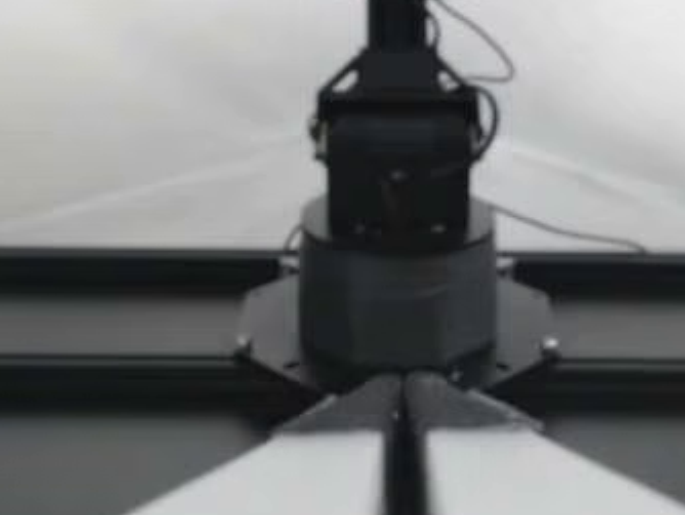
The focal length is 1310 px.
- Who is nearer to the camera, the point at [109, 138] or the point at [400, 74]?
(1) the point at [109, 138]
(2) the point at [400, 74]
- 2
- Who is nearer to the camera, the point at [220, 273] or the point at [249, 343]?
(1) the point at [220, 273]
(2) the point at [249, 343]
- 2
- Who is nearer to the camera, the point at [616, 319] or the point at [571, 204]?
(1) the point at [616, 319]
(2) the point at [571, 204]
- 1
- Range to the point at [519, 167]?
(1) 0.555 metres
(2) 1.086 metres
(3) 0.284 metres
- 2
